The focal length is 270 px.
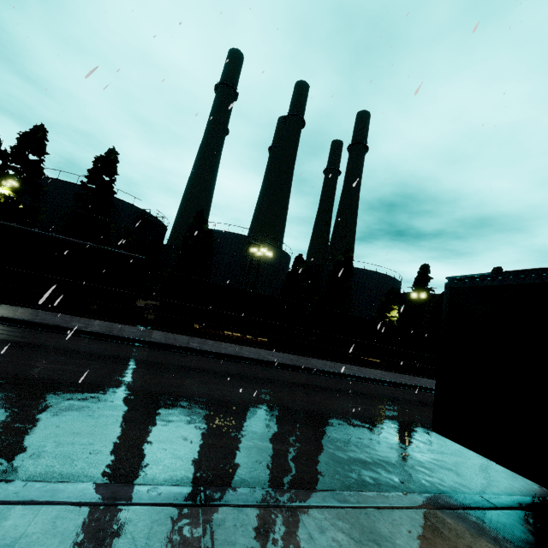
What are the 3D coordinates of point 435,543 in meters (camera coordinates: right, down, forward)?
(1.89, 3.15, 3.21)

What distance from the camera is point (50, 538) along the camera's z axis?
2289 millimetres

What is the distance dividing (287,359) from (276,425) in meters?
11.5

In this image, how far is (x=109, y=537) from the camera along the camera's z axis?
2410mm

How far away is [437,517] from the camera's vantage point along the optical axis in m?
3.73

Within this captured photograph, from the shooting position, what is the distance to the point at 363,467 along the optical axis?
538 cm

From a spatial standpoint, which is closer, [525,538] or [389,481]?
[525,538]

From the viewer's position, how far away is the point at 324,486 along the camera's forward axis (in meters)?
4.40

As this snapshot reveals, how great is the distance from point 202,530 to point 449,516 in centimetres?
343

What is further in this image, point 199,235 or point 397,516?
point 199,235

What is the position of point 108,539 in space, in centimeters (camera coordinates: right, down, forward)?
(-145, 231, 239)

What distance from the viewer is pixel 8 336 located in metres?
9.73

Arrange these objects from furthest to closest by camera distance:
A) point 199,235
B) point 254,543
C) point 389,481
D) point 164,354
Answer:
point 199,235, point 164,354, point 389,481, point 254,543

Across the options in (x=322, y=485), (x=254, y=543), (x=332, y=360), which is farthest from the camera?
(x=332, y=360)

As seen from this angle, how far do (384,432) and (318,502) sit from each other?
5.25 m

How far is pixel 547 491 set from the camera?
239 inches

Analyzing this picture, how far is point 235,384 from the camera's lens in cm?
977

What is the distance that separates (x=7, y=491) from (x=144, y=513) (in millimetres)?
1314

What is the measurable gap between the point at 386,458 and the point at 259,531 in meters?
4.35

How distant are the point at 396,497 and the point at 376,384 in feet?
45.3

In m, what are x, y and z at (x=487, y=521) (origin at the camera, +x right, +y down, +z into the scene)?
(3.04, 3.52, 3.90)

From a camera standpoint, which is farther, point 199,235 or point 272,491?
point 199,235

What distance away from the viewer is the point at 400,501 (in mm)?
3893
